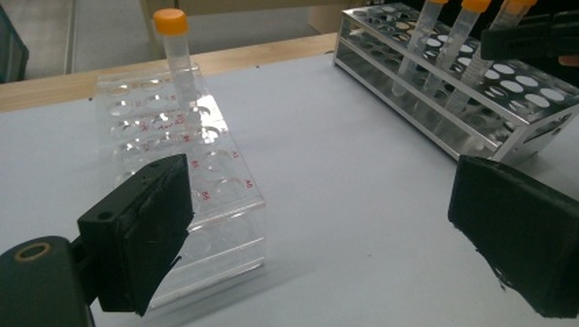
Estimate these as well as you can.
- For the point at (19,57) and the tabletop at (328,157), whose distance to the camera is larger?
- the point at (19,57)
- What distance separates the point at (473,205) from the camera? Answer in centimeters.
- about 8.6 cm
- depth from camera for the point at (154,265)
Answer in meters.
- about 0.074 m
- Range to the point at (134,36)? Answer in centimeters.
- about 196.2 cm
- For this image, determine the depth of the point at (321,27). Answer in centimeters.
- about 212.7 cm
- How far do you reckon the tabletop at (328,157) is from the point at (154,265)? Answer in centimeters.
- about 22.7 cm
